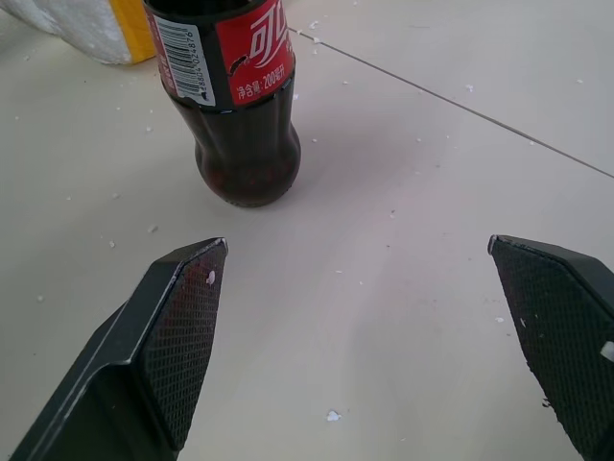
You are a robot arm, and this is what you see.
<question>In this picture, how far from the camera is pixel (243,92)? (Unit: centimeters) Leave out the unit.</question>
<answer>14.6</answer>
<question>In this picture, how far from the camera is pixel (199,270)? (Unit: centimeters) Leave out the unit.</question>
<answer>8.2</answer>
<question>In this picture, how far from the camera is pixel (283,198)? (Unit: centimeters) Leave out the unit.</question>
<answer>22.4</answer>
